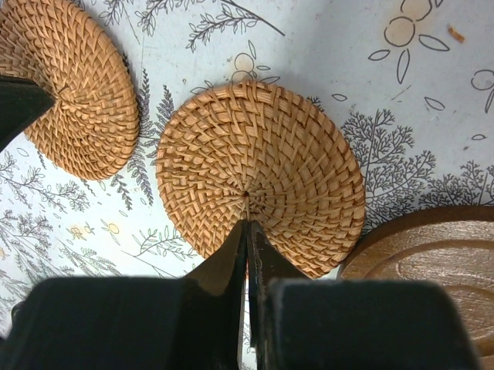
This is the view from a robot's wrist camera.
[request] In the photo, does the dark wooden coaster seen at column 441, row 246 sit to the right or to the left of the fingertips?
[reply] right
[request] The dark wooden coaster seen at column 441, row 246 stays where it is. Does the woven coaster seen at column 249, row 150 need to be moved left or right to reach it?
[reply] right
[request] Would the gripper's fingertips be past the woven coaster seen at column 249, row 150 after a 0.74 cm push forward? Write 1 for yes and 0 for no.
[reply] 0
[request] Which way in the image, up or down, should the robot move the dark wooden coaster seen at column 441, row 246 to put it at the woven coaster seen at column 249, row 150?
[reply] up
